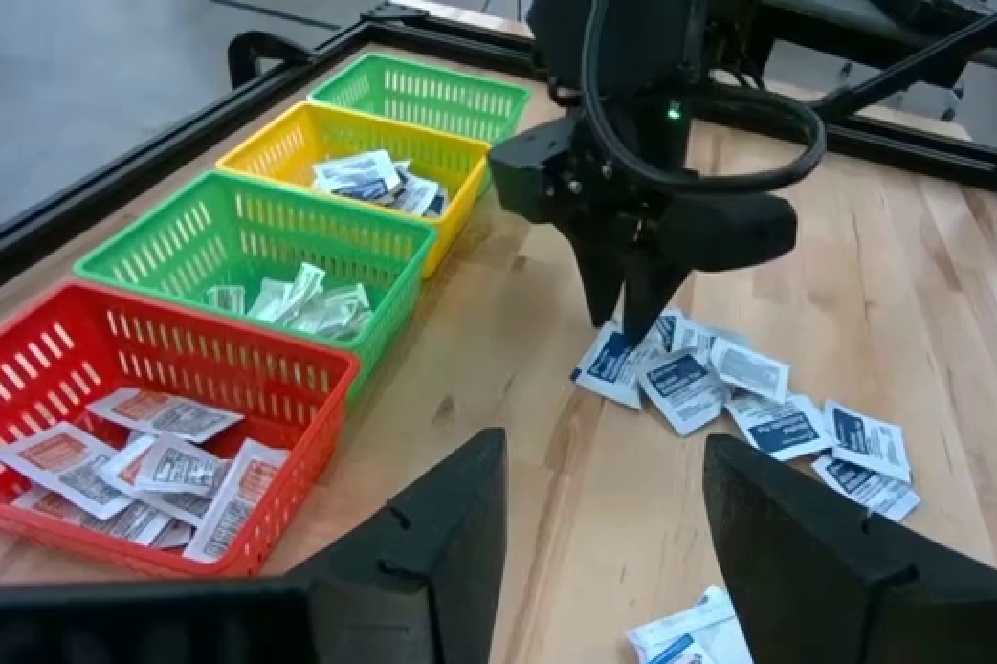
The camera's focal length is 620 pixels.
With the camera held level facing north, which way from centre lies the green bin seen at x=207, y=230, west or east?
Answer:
West
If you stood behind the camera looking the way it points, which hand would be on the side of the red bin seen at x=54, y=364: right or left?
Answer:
Left
